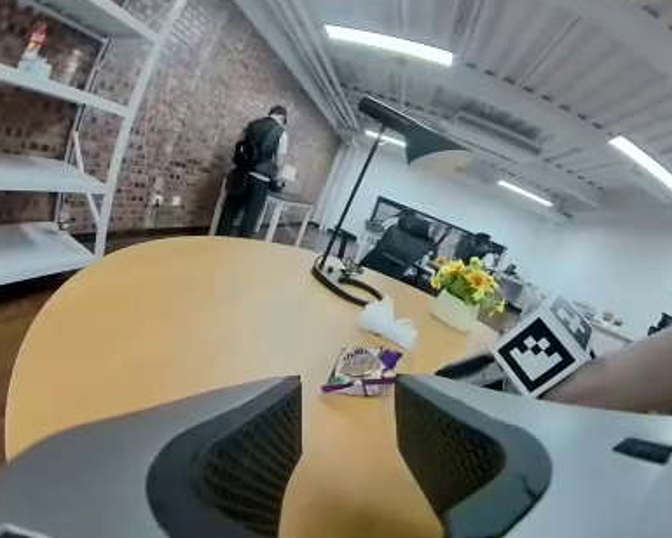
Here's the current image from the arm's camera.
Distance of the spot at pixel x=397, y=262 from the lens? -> It's roughly 1.73 meters from the lens.
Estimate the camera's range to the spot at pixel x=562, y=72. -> 1.57 meters, roughly.
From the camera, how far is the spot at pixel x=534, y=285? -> I'd estimate 4.59 meters.
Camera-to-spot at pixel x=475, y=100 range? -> It's 2.82 meters away.
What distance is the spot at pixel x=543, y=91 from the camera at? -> The spot at pixel x=543, y=91 sits about 1.98 meters away.
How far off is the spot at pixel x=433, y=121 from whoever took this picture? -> That's 3.53 meters.
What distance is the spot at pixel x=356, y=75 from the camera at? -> 3.48 meters or so.
